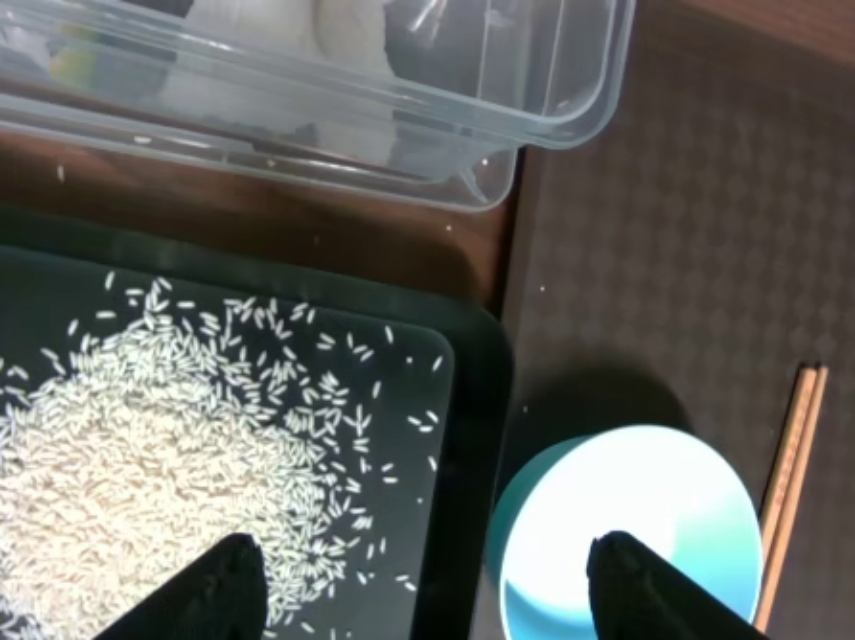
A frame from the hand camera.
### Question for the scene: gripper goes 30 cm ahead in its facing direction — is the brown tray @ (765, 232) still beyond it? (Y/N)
N

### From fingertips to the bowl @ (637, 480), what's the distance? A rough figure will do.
The bowl @ (637, 480) sits 21 cm from the gripper's fingertips.

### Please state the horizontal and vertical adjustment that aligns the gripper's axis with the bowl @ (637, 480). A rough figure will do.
To center the bowl @ (637, 480) on the tool axis, the gripper moves 10 cm to the right and 10 cm down.

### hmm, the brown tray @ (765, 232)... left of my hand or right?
In this image, the brown tray @ (765, 232) sits on the gripper's right.

